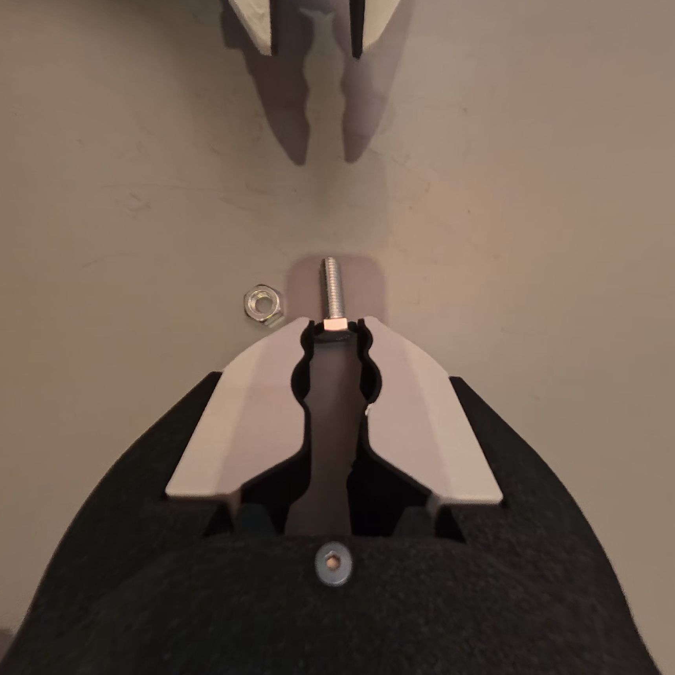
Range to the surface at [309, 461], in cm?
around 7.3cm

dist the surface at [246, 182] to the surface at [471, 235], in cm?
around 11.7cm

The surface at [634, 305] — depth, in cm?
around 15.0cm

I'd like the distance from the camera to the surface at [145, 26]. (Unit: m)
around 0.180m

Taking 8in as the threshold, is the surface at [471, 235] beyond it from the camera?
no

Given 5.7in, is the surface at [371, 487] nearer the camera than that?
yes

